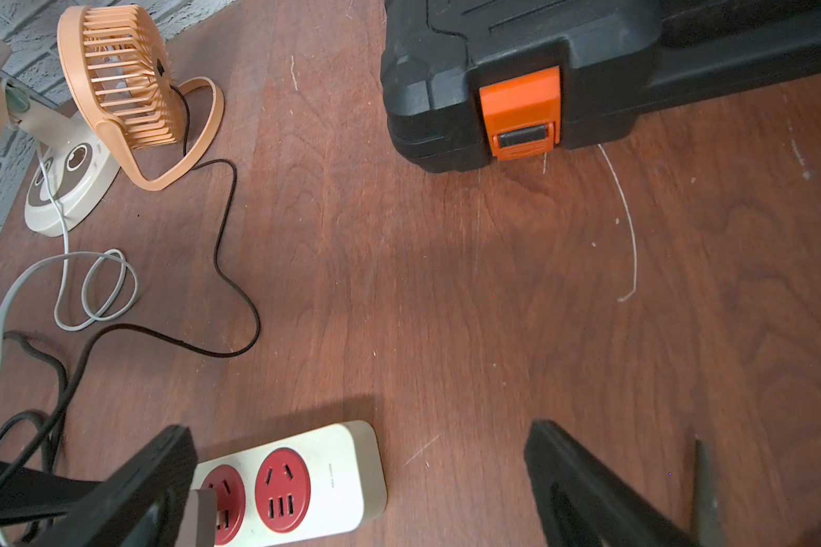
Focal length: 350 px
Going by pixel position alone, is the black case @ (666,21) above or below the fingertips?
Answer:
above
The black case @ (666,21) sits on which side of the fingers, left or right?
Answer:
right
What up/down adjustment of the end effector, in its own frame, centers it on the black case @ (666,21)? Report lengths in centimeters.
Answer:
up 10.1
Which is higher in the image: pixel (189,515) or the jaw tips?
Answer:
the jaw tips
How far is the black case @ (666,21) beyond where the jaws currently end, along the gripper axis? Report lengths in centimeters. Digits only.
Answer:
11.9
